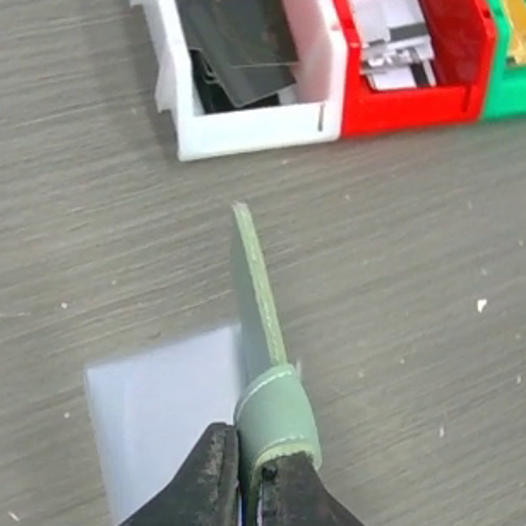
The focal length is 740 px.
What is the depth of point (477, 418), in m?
0.541
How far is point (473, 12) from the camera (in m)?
0.541
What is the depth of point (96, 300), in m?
0.494
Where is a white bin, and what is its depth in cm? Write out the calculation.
Location: (304, 122)
Edges: (156, 47), (338, 23)
Size in pixels = √((338 − 156)² + (47 − 23)²) = 184 px
Actual size ≈ 12.5 cm
Distance from the camera = focal length × actual size ÷ size in pixels = 740 × 12.5 ÷ 184 = 50.3 cm
